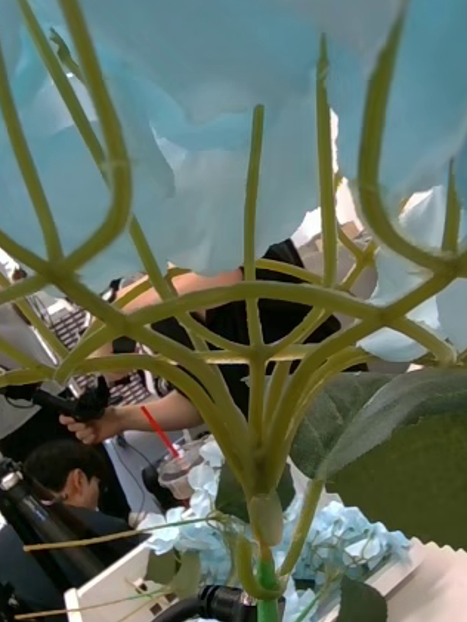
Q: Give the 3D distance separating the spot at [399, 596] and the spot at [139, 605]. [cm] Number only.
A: 34.6
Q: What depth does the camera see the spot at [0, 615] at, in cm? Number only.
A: 103.3
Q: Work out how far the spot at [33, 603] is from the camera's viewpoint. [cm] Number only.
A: 105.6
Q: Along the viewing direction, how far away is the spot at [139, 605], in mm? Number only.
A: 739
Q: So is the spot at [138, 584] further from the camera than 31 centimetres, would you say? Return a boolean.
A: True
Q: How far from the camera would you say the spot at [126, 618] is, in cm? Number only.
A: 72.5
